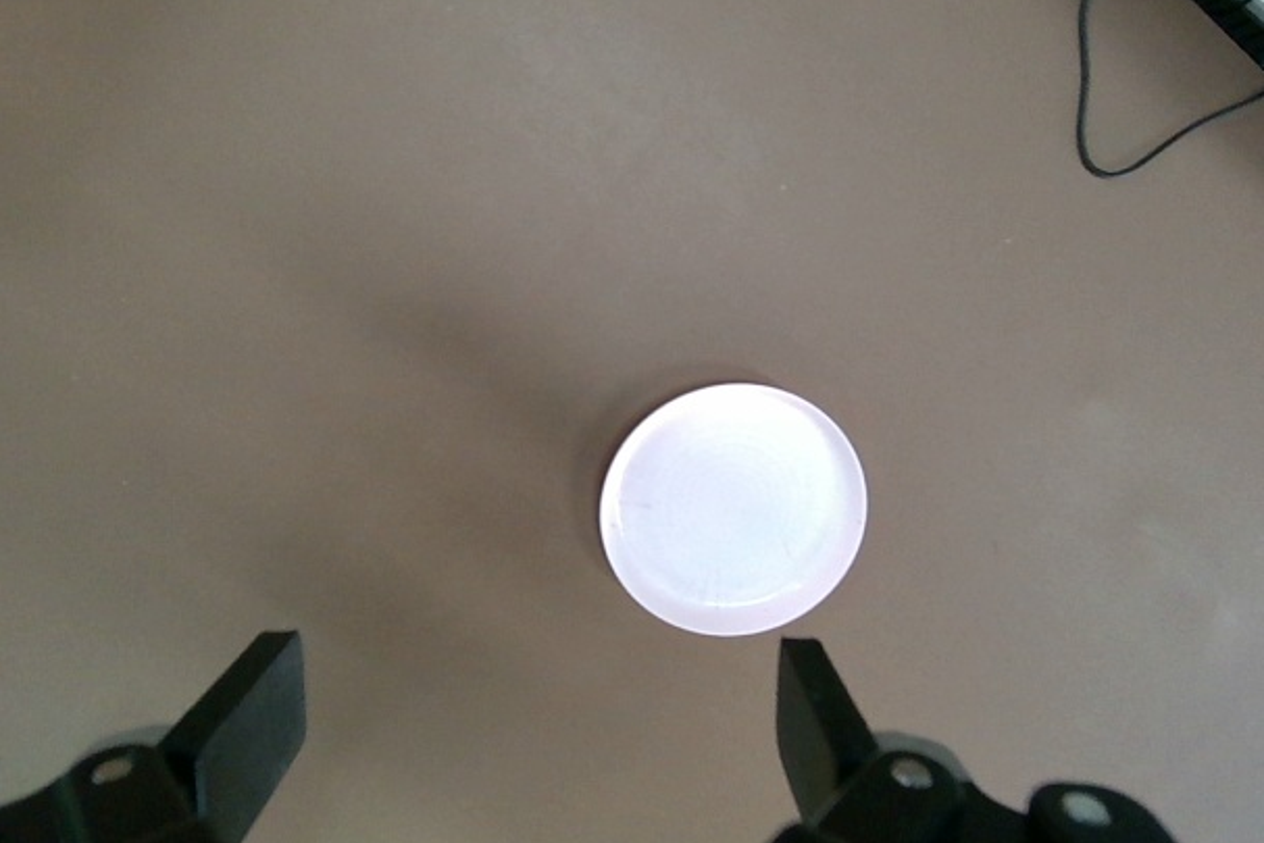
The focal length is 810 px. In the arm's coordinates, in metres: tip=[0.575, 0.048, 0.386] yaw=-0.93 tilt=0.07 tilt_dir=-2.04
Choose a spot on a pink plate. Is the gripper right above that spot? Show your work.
Pink plate: pixel (734, 506)
Spot straight below the gripper: (562, 348)
Offset right in the picture ≈ 0.118 m
Offset up in the picture ≈ -0.116 m
Picture right, in the arm's axes = (cos(yaw), sin(yaw)) = (cos(-0.93), sin(-0.93)) = (0.598, -0.802)
Picture up, in the arm's axes = (-sin(yaw), cos(yaw)) = (0.802, 0.598)
Move = offset right · picture right + offset up · picture up = 0.118 · (0.598, -0.802) + (-0.116) · (0.802, 0.598) = (-0.022, -0.164) m
Goal = tip + move = (0.575, 0.048) + (-0.022, -0.164) = (0.553, -0.116) m
Distance to move = √((-0.022)² + (-0.164)²) = 0.165 m
Lined up (within 0.02 m)? 0.165 ≥ 0.02, so no
